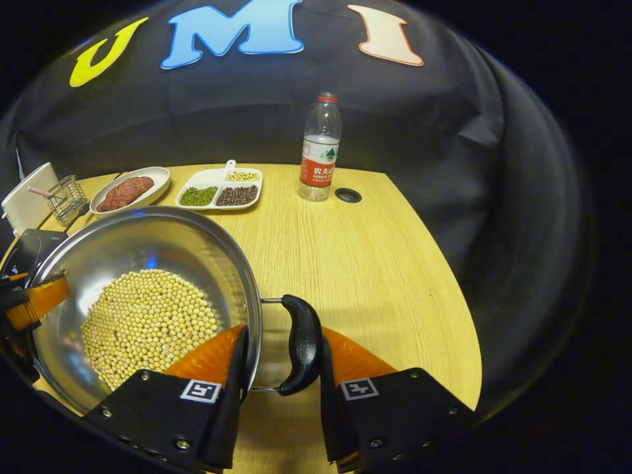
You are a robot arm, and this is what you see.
At what distance from the camera does the spot at pixel column 137, row 226 appear in inches? Reply in plain English. -> The camera is separated from the spot at pixel column 137, row 226 by 6.9 inches.
What distance is there between the spot at pixel column 118, row 215 and the spot at pixel column 271, row 214 in inches? Reply in plain English. -> The distance of the spot at pixel column 118, row 215 from the spot at pixel column 271, row 214 is about 9.2 inches.
Which one is closer up, the spot at pixel column 118, row 215 or the spot at pixel column 178, row 110? Reply in plain English. -> Comparing how far the spot at pixel column 118, row 215 and the spot at pixel column 178, row 110 are from the camera, the nearer is the spot at pixel column 118, row 215.
Range to the spot at pixel column 236, row 313 in inches? Reply in plain English. -> In this image, the depth of the spot at pixel column 236, row 313 is roughly 6.1 inches.
How far is the spot at pixel column 139, row 128 from me, looking through this camera in inches? Reply in plain English. -> The camera sees the spot at pixel column 139, row 128 at a depth of 13.7 inches.
the depth at the spot at pixel column 346, row 176 in inches? Reply in plain English. -> Relative to the camera, the spot at pixel column 346, row 176 sits at a depth of 19.4 inches.
Please report the distance between the lens and the spot at pixel column 271, row 214. In inches, please. Reply in plain English. -> Measured from the camera, the spot at pixel column 271, row 214 is 13.5 inches away.
